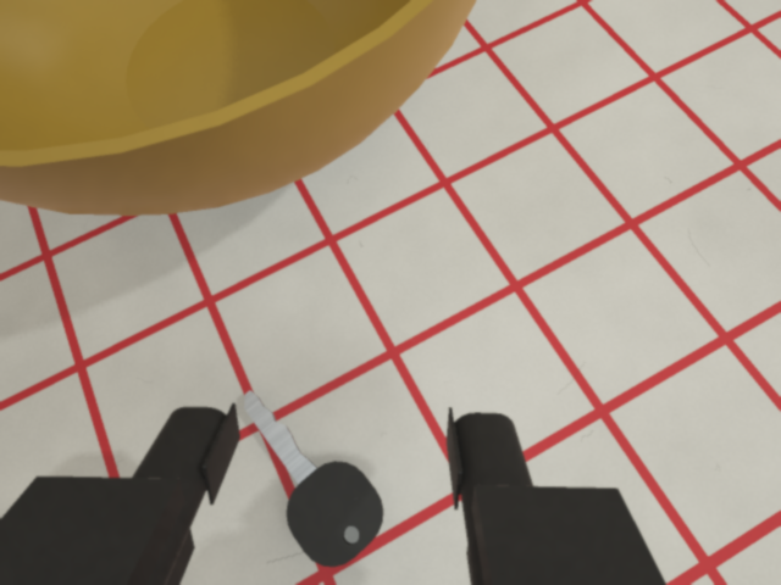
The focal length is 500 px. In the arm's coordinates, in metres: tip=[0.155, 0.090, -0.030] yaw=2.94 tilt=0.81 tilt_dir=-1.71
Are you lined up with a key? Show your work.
Key: pixel (321, 496)
Going straight down, the gripper lands at: (359, 434)
Gap right in the image ≈ -0.009 m
Gap up in the image ≈ -0.016 m
Image right, in the arm's axes = (cos(yaw), sin(yaw)) = (cos(2.94), sin(2.94)) = (-0.980, 0.200)
Image up, in the arm's axes = (-sin(yaw), cos(yaw)) = (-0.200, -0.980)
Move = gap right · image right + gap up · image up = -0.009 · (-0.980, 0.200) + (-0.016) · (-0.200, -0.980) = (0.012, 0.014) m
Target = tip + move = (0.155, 0.090) + (0.012, 0.014) = (0.167, 0.104) m
Distance to move = √(0.012² + 0.014²) = 0.018 m
Lined up (within 0.02 m)? 0.018 < 0.02, so yes
